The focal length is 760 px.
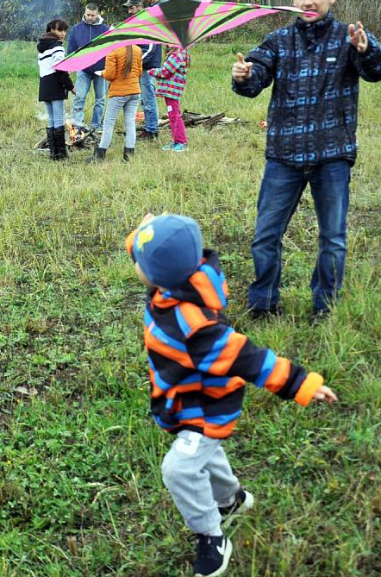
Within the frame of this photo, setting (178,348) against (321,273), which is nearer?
(178,348)

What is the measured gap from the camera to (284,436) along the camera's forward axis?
348cm

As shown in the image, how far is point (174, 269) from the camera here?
8.14 feet

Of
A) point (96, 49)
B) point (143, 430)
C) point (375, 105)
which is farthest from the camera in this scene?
point (375, 105)

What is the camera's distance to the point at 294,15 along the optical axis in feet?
70.5

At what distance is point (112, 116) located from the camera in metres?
9.16

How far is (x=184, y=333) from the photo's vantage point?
8.19ft

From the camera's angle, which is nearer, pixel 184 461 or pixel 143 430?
pixel 184 461

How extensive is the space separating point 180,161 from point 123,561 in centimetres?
619

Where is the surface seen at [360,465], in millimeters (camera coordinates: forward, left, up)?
(3272, -732, -760)

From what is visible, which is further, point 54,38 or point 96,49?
point 54,38

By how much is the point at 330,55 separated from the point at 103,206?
3447 millimetres

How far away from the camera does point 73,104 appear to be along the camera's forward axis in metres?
10.8

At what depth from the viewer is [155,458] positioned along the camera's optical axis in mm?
3398

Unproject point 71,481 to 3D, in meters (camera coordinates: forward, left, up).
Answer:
(3.36, 0.52, -0.85)

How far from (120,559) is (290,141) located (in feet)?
8.07

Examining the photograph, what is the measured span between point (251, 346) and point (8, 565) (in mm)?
1288

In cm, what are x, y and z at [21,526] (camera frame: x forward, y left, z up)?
(317, 71, -99)

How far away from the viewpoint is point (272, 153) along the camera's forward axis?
4375mm

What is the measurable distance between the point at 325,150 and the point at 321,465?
70.9 inches

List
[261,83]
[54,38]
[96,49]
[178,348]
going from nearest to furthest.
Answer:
[178,348] → [261,83] → [96,49] → [54,38]

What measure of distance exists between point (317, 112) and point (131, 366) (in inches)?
68.9

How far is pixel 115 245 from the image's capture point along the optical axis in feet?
20.5
